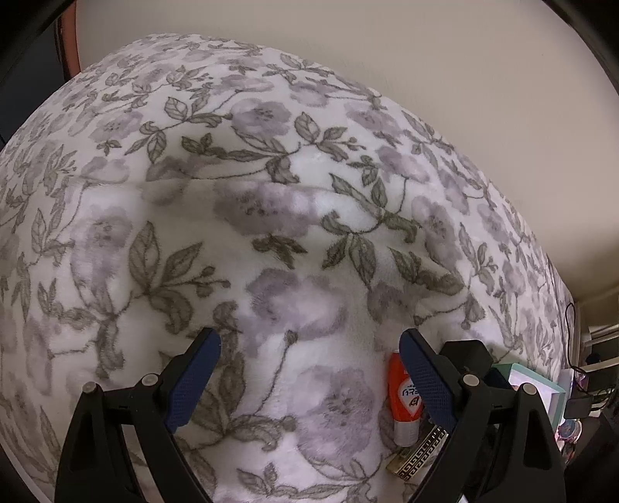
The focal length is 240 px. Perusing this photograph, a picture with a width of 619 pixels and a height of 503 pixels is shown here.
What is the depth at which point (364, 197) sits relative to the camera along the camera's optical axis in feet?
0.642

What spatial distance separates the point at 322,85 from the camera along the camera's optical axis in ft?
0.819

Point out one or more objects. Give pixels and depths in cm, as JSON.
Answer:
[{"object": "glue stick", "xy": [404, 395], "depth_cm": 13.2}]

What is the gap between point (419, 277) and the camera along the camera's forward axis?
7.08 inches

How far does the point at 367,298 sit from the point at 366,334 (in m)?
0.025

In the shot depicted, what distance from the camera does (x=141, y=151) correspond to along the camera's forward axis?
159 millimetres

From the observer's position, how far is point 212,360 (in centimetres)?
10.1

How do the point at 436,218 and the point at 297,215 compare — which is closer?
the point at 297,215

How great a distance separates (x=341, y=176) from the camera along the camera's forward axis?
196mm

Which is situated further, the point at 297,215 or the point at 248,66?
the point at 248,66

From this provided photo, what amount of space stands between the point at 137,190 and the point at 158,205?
1.08 inches

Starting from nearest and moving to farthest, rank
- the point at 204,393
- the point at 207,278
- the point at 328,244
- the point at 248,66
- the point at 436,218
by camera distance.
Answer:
the point at 204,393
the point at 207,278
the point at 328,244
the point at 436,218
the point at 248,66

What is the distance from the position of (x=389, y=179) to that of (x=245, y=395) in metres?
0.216

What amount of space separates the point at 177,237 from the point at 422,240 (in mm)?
199

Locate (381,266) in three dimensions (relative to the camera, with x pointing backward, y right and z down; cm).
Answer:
(-17.5, 5.5, 0.1)

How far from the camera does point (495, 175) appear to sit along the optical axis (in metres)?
0.298

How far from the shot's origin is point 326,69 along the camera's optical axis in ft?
0.894

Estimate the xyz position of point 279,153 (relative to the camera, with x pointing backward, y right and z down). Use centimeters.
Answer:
(-19.0, -2.6, -9.8)
